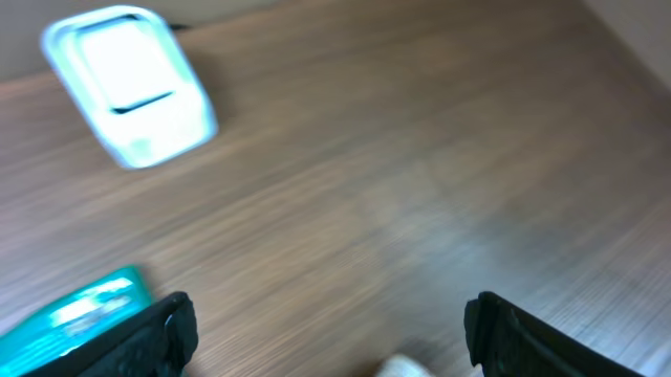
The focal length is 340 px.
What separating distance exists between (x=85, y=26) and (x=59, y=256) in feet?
0.676

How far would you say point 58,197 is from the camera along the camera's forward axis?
0.324m

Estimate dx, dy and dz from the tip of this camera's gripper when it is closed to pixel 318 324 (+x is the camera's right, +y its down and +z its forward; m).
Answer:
(-0.017, 0.097, 0.233)

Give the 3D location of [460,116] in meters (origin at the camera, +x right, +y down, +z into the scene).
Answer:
(0.166, -0.097, 0.453)

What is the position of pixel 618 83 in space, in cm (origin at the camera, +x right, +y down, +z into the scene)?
(45.4, -17.1, 54.2)

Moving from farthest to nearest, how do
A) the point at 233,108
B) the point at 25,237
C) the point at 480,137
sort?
1. the point at 480,137
2. the point at 233,108
3. the point at 25,237

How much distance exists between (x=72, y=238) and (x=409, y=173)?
35.2 cm

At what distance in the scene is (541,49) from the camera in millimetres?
535

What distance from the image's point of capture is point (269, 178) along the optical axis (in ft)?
1.218

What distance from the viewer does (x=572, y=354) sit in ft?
0.197

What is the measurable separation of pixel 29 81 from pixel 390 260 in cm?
42.9

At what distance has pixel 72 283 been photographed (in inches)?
11.86

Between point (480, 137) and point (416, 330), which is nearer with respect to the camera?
point (416, 330)

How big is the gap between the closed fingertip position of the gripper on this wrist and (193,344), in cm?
4.2

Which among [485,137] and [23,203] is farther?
[485,137]

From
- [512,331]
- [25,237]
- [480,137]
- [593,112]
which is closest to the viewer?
[512,331]

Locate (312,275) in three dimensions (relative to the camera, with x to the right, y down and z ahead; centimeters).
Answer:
(-2.4, 8.7, 34.3)

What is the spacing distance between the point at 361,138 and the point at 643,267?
391mm

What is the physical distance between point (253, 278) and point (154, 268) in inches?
3.61

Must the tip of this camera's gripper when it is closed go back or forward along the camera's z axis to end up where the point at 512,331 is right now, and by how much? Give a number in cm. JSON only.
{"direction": "back", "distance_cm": 1.9}

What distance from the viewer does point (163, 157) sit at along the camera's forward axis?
0.348m

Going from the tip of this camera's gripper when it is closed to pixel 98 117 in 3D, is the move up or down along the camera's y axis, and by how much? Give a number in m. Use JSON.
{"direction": "up", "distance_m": 0.096}

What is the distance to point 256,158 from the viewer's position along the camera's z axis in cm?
37.7

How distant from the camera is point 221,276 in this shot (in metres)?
0.327

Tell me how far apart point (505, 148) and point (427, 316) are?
24.9cm

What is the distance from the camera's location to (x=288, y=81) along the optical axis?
16.57 inches

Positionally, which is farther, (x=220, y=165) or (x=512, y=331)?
(x=220, y=165)
